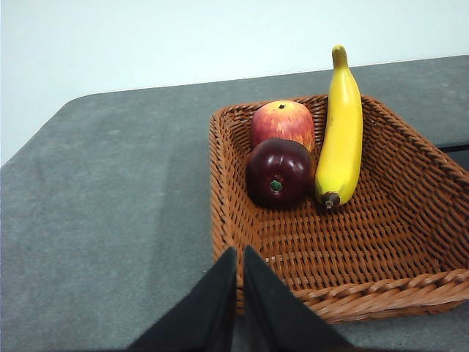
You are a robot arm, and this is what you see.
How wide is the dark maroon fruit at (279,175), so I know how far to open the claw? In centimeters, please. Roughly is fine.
Just about 6 cm.
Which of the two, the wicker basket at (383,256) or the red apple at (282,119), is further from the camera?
It would be the red apple.
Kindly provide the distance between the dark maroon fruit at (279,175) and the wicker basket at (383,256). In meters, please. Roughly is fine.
Estimated: 0.10 m.
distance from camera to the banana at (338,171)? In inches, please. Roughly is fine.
I'd estimate 11 in.
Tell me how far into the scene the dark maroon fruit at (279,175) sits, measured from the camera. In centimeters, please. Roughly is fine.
About 29 cm.
